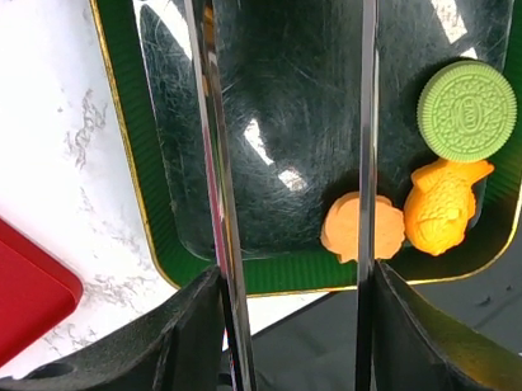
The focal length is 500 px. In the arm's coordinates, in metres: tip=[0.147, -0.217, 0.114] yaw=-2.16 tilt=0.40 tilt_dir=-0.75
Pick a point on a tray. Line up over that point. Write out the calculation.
Tray: pixel (306, 95)
Where the gripper would land: (283, 148)
Gap right in the image ≈ 0.012 m
Gap up in the image ≈ 0.026 m
Image right, in the arm's axes = (cos(yaw), sin(yaw)) = (cos(-2.16), sin(-2.16)) = (-0.556, -0.831)
Image up, in the arm's axes = (-sin(yaw), cos(yaw)) = (0.831, -0.556)
Move = gap right × image right + gap up × image up = 0.012 × (-0.556, -0.831) + 0.026 × (0.831, -0.556) = (0.015, -0.024) m
Target = tip + move = (0.147, -0.217) + (0.015, -0.024) = (0.162, -0.241) m
Distance to move = √(0.015² + (-0.024)²) = 0.028 m
Lined up before the move (within 0.02 m)? 0.028 ≥ 0.02, so no
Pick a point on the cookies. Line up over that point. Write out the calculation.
Cookies: pixel (468, 109)
Where the gripper would land: (283, 148)
Gap right in the image ≈ 0.083 m
Gap up in the image ≈ 0.022 m
Image right, in the arm's axes = (cos(yaw), sin(yaw)) = (cos(-2.16), sin(-2.16)) = (-0.556, -0.831)
Image up, in the arm's axes = (-sin(yaw), cos(yaw)) = (0.831, -0.556)
Move = gap right × image right + gap up × image up = 0.083 × (-0.556, -0.831) + 0.022 × (0.831, -0.556) = (-0.028, -0.081) m
Target = tip + move = (0.147, -0.217) + (-0.028, -0.081) = (0.119, -0.298) m
Distance to move = √((-0.028)² + (-0.081)²) = 0.086 m
Lined up before the move (within 0.02 m)? 0.086 ≥ 0.02, so no
